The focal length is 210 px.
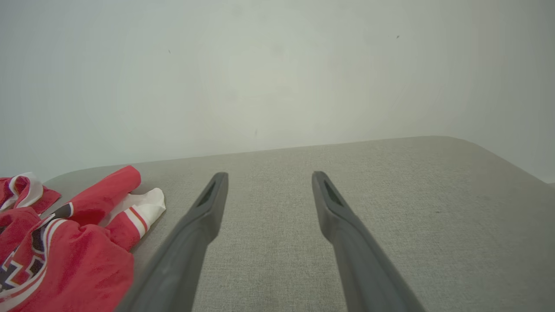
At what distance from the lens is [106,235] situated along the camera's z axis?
20.4cm

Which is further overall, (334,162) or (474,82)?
(474,82)

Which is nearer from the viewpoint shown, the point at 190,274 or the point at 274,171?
the point at 190,274

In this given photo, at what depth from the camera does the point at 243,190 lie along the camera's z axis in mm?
324

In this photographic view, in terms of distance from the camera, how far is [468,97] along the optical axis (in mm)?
528

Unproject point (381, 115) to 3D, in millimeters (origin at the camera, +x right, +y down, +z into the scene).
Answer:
(276, -153, 564)

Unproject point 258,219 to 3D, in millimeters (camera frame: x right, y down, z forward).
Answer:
(-25, 60, 268)

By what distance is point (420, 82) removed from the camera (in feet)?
1.713

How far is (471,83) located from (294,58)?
1.473ft

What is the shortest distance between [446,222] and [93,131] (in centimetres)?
87.9

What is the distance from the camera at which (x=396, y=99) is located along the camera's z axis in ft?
1.784

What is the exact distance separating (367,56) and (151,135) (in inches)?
24.96

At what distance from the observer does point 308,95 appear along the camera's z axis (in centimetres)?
55.6

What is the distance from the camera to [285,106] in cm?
57.2

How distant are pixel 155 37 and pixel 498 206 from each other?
0.735 metres

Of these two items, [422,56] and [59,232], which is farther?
[422,56]

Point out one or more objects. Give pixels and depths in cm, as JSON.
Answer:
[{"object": "garment", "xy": [87, 260], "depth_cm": 18.3}]

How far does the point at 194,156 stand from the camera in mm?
655
